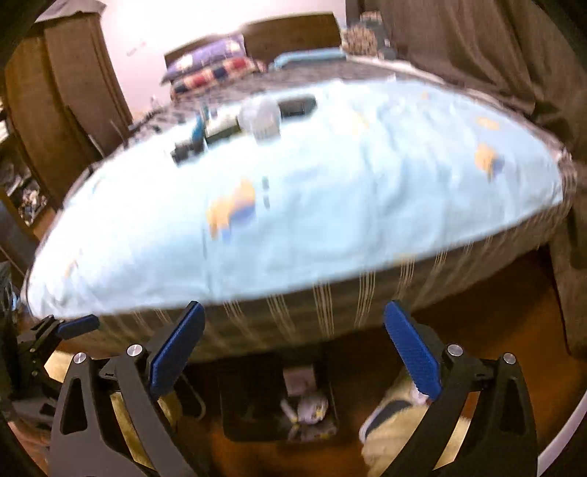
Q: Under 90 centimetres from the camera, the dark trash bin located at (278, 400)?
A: yep
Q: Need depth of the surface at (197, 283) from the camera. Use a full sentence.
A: The distance between the lens and the surface at (197, 283) is 18.6 centimetres.
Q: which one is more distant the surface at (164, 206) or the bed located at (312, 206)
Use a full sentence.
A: Between the surface at (164, 206) and the bed located at (312, 206), the object deeper in the scene is the surface at (164, 206).
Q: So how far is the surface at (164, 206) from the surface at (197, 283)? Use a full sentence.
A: The estimated distance from the surface at (197, 283) to the surface at (164, 206) is 11.1 centimetres.
